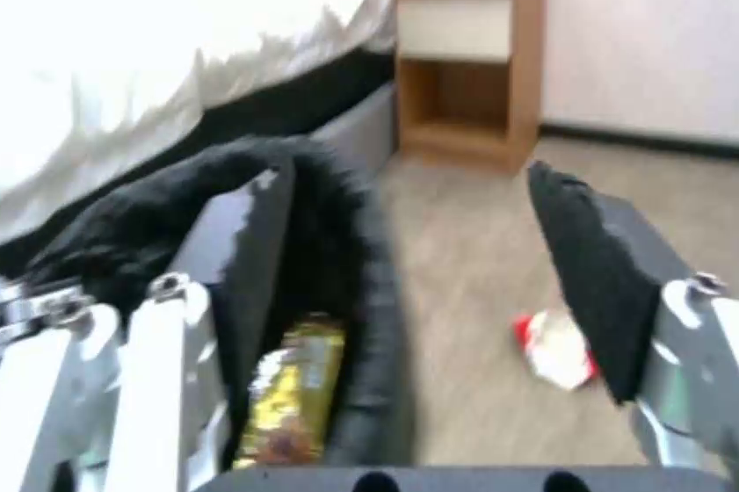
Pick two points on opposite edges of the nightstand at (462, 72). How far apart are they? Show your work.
Real span ~ 47.5 cm
Endpoints: (396, 72), (540, 72)
Span in pixels = 540 - 396 = 144 px
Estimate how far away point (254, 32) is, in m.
0.95
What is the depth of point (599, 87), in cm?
140.3
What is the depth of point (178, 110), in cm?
80.3
